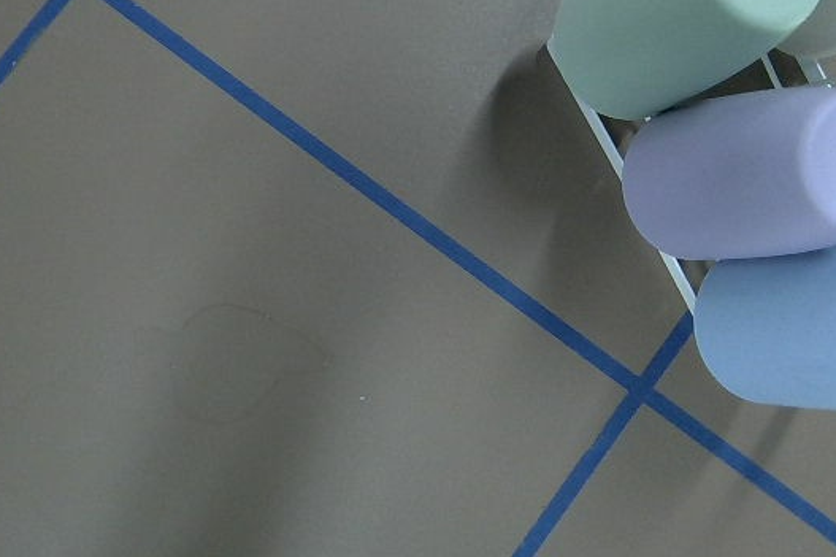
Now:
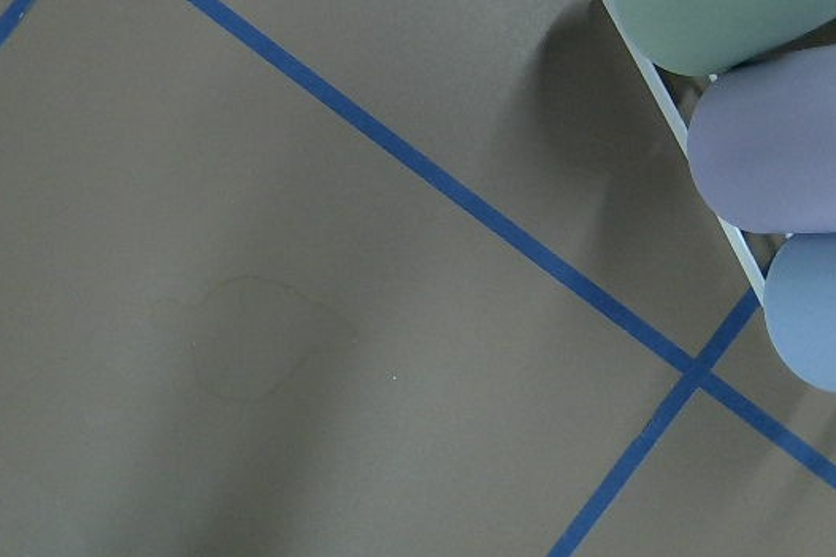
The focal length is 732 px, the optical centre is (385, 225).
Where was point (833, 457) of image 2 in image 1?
[768, 467]
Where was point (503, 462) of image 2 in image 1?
[465, 476]
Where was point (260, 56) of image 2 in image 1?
[238, 101]
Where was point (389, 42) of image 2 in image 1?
[356, 88]
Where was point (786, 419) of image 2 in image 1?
[723, 432]
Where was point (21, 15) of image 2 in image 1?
[14, 63]
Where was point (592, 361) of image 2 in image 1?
[545, 379]
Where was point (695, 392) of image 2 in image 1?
[640, 408]
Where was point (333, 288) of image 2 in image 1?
[305, 314]
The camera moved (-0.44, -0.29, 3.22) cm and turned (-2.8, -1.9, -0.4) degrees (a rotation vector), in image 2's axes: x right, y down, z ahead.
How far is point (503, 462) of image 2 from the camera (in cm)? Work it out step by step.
Same point in image 1: (465, 476)
Lens distortion: small
Corrected for the turn = (465, 476) rotated by (2.8, 1.9, 0.4) degrees = (487, 438)
Shift in y = 438 - 462 = -24 px
Pixels from centre = 438 - 225 = 213 px
Depth = (focal length * move down - pixels from centre * move ahead) / shift = (732 * (-0.29) - 213 * 3.22) / (-24) = (-212.28 - 685.86) / (-24) = -898.14 / (-24) = 37.4 cm
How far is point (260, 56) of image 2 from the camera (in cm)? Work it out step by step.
Same point in image 1: (238, 101)
Lens distortion: small
Corrected for the turn = (238, 101) rotated by (2.8, 1.9, 0.4) degrees = (263, 64)
Shift in y = 64 - 56 = 8 px, too small to triangulate
Depth by eye ~ 38.6 cm
